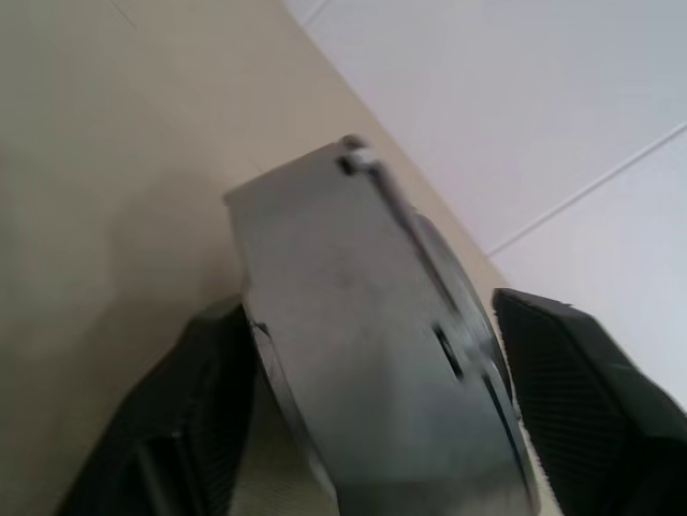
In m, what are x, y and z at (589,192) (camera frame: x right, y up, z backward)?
(0.344, 0.096, -0.581)

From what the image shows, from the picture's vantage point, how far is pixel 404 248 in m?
0.081

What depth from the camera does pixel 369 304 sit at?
7.7cm

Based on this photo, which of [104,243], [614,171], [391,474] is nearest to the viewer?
[391,474]

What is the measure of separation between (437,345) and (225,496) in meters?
0.046

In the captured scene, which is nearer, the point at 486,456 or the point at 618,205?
the point at 486,456

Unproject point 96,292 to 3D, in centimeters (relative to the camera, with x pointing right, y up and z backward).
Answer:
(-5.9, -0.7, -10.0)

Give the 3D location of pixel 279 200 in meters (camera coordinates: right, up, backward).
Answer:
(-0.014, 0.013, -0.092)

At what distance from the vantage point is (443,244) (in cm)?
8.8

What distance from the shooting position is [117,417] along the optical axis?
62 millimetres

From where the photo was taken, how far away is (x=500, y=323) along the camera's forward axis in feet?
0.331

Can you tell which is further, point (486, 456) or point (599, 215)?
point (599, 215)

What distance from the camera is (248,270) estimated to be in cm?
8.4

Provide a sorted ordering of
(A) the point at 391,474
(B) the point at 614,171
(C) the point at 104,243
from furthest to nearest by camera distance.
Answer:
(B) the point at 614,171
(C) the point at 104,243
(A) the point at 391,474

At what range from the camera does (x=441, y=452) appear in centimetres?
7.1

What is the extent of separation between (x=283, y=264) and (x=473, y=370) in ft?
0.131

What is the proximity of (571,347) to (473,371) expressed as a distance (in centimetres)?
1.7

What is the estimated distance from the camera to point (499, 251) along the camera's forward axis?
64.0 cm

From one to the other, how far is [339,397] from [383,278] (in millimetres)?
22

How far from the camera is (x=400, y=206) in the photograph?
0.285 feet

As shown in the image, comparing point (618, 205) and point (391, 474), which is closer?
point (391, 474)

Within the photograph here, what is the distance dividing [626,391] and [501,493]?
0.027 meters

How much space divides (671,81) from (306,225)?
2.073ft
